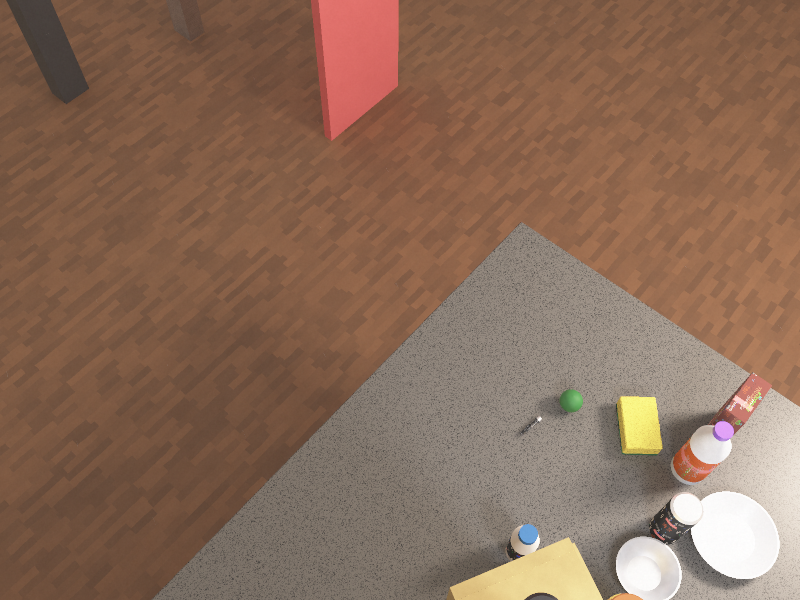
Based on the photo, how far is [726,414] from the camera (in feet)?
4.428

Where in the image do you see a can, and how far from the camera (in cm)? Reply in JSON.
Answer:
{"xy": [676, 518], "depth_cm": 128.9}

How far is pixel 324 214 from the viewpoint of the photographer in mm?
2556

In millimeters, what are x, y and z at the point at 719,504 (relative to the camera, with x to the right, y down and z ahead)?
(560, 359, 1421)

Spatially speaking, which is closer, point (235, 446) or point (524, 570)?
point (524, 570)

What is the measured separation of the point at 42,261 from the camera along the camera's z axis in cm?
245.6

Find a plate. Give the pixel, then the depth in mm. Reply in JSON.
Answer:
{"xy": [736, 535], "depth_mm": 1402}

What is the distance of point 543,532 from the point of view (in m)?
1.405

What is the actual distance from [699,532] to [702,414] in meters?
0.230

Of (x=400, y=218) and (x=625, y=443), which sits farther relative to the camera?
(x=400, y=218)

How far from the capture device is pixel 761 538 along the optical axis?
1.394 m

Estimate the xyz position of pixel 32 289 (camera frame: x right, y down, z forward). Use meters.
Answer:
(-1.091, -0.031, 2.405)

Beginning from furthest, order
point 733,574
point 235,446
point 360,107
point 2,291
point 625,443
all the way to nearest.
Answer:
point 360,107 > point 2,291 > point 235,446 > point 625,443 > point 733,574

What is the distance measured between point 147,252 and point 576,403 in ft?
4.964

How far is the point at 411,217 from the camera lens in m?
2.553

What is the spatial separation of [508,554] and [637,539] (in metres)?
0.220

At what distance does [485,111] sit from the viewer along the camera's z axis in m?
2.786

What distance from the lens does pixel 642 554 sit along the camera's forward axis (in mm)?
1382

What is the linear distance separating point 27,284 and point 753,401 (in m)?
2.016
